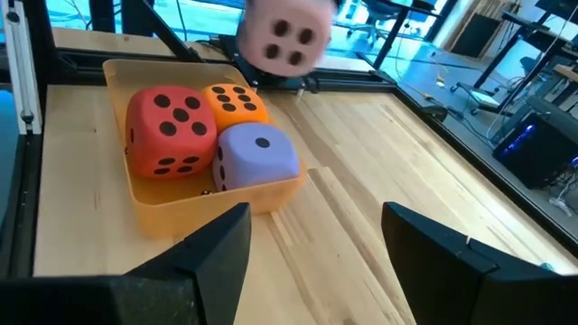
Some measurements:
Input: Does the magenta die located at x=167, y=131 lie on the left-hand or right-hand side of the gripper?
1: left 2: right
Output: 1
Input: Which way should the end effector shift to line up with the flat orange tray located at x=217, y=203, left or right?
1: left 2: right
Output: 1
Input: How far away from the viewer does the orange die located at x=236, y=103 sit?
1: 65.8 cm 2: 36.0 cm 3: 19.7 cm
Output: 2
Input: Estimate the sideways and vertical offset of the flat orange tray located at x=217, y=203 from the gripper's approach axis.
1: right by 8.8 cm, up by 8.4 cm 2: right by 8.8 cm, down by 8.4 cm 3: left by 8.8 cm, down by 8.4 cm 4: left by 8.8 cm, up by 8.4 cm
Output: 3
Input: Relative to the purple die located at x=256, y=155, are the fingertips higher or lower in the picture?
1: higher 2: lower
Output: 2
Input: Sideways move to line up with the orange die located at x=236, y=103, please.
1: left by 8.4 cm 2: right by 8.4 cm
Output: 1
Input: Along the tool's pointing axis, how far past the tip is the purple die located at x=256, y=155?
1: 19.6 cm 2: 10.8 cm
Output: 1
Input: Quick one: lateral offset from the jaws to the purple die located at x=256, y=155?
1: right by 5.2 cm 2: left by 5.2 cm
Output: 2
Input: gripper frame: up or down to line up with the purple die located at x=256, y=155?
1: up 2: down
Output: 2
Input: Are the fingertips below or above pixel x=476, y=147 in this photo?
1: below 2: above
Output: 1
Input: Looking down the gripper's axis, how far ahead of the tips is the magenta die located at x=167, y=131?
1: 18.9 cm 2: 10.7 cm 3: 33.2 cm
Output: 1
